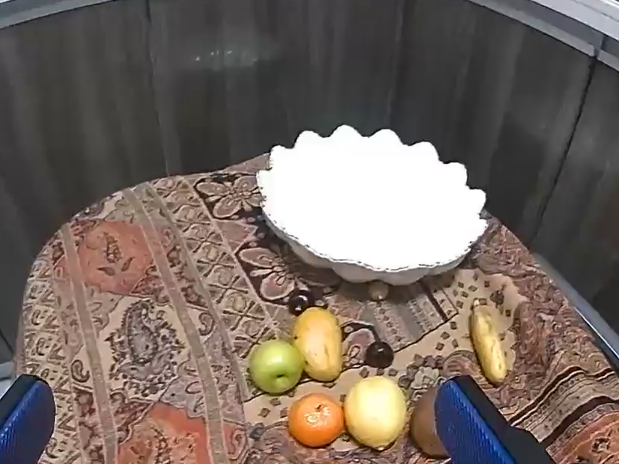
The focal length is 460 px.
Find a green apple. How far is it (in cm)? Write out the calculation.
Pixel: (277, 365)
Endpoints: (248, 366), (303, 366)
Size in the image = 303 - 248 = 55 px
Actual size: about 4.8 cm
Distance from the camera = focal length * actual size / size in the image = 460 * 4.8 / 55 = 40.1 cm
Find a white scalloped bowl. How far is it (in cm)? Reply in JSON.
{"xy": [369, 209], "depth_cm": 60.0}
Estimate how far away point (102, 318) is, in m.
0.480
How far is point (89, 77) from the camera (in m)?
0.600
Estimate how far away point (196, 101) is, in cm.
69.4
